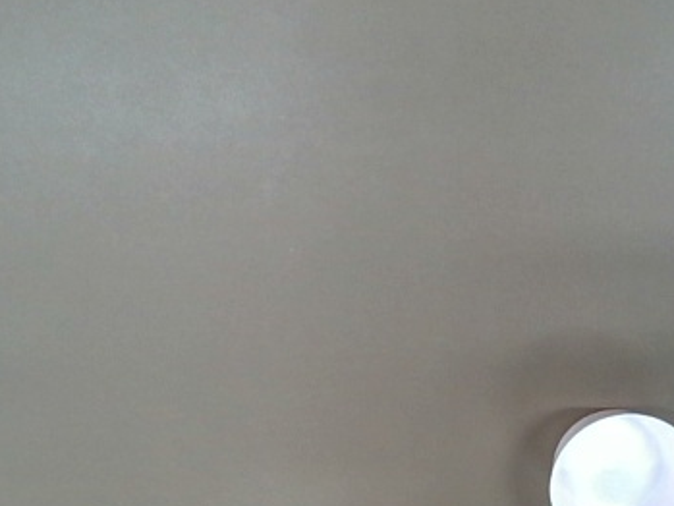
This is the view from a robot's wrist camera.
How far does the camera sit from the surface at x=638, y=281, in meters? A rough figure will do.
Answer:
0.57 meters
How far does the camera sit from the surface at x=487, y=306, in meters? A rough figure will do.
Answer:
0.59 meters
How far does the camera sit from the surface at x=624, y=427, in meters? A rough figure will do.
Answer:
0.57 meters
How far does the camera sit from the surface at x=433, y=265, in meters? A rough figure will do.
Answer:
0.59 meters
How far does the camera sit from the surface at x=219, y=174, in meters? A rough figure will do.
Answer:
0.59 meters
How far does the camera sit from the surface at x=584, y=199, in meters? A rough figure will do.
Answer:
0.57 meters
